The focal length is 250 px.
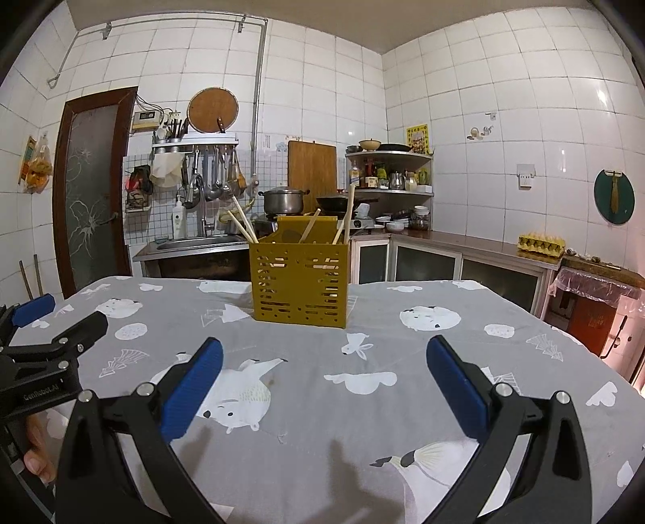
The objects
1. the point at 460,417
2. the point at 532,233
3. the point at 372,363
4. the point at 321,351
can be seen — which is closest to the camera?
the point at 460,417

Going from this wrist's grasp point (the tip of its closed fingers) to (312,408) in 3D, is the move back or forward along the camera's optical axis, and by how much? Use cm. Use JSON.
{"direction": "forward", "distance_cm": 8.0}

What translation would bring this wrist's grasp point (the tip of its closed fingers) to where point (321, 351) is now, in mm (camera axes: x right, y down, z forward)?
(-4, 77, 182)

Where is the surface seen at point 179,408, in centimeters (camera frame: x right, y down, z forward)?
(-4.9, 4.9, 6.3)

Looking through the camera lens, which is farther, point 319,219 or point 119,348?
point 319,219

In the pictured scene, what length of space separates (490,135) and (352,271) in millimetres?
1467

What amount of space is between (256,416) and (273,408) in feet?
0.063

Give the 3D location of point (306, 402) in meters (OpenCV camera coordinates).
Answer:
(-0.017, 0.135, 0.217)

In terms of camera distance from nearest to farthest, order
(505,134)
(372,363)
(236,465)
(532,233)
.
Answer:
(236,465) < (372,363) < (532,233) < (505,134)

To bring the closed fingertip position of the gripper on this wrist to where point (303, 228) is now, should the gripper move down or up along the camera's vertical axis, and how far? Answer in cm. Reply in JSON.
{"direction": "up", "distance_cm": 10.0}

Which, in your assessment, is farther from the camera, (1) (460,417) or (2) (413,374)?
(2) (413,374)

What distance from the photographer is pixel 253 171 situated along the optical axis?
161.7cm

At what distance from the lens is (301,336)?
350 millimetres

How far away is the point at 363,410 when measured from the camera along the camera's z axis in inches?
8.06

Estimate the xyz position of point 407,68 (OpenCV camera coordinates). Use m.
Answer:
(0.833, -1.949, 1.787)

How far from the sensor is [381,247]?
1.638 metres

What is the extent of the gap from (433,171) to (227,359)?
2117mm

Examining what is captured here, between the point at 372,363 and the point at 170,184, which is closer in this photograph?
the point at 372,363

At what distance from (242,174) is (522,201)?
1977 mm

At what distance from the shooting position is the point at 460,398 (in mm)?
70

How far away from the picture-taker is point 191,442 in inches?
5.84

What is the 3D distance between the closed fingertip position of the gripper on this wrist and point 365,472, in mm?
123

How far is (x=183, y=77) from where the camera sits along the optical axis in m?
1.188

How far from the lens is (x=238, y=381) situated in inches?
9.49

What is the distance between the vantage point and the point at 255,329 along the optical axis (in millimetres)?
363

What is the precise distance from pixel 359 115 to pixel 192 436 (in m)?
2.461

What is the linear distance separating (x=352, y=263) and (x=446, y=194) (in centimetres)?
103.7
